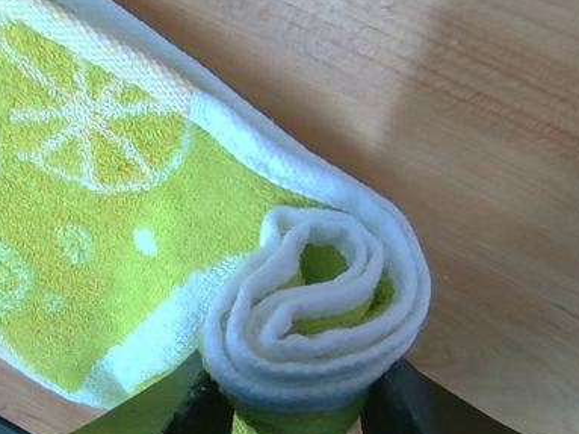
[request] What distance is pixel (489, 274) from the camera at? Report lengths in m.
[reply] Approx. 0.122 metres.
[request] Estimate the distance from the camera to pixel (154, 203). Report lengths in m.
[reply] Approx. 0.135 metres.
[request] Need the closer of pixel (572, 53) and pixel (410, 220) to the camera.
[reply] Pixel (572, 53).
[request] In this image, which is closer: pixel (407, 279) or pixel (108, 365)?
[reply] Pixel (407, 279).
[request] Give me the range from the camera to pixel (209, 8). Report lengths in m.
[reply] Approx. 0.115 metres.
[request] I'm wondering how far pixel (410, 220) is from pixel (108, 365). Report lengths in m.
[reply] Approx. 0.104 metres.
